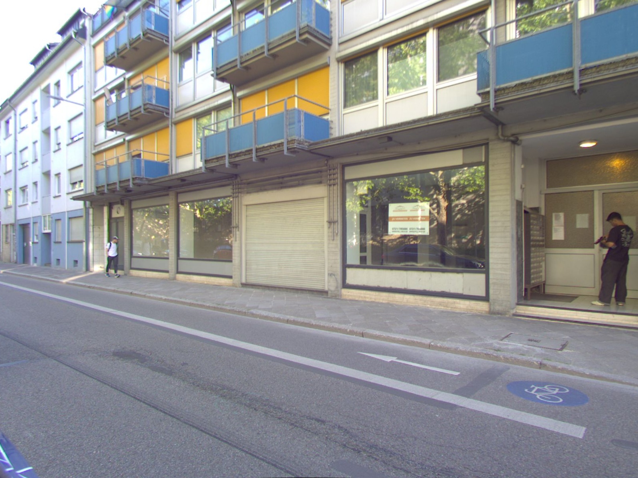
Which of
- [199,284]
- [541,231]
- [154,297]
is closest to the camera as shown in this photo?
[541,231]

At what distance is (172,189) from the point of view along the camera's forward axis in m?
15.1

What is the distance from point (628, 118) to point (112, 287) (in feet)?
49.4

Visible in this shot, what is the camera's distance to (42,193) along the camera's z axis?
2648cm

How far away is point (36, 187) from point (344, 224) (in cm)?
2751

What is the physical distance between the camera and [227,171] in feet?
39.5

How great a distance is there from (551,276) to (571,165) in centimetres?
248

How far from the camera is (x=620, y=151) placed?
8535mm

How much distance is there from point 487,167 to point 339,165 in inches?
142

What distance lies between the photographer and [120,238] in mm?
18444

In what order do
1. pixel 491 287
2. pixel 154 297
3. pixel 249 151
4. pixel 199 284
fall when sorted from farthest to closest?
pixel 199 284 → pixel 154 297 → pixel 249 151 → pixel 491 287

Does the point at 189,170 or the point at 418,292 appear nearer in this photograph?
the point at 418,292

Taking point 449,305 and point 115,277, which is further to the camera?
point 115,277

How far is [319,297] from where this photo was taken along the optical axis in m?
10.5

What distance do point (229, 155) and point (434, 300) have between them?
6.43m

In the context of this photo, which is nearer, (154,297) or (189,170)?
(154,297)

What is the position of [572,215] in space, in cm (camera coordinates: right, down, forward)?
(567, -51, 909)

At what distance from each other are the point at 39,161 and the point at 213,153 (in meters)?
22.4

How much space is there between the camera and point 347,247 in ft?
33.4

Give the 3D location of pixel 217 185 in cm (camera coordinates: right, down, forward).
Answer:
(-348, -178, 1359)

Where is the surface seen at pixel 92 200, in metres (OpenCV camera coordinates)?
(-11.19, -1.85, 19.33)

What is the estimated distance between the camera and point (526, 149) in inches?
338

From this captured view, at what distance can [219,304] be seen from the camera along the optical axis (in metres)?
9.88
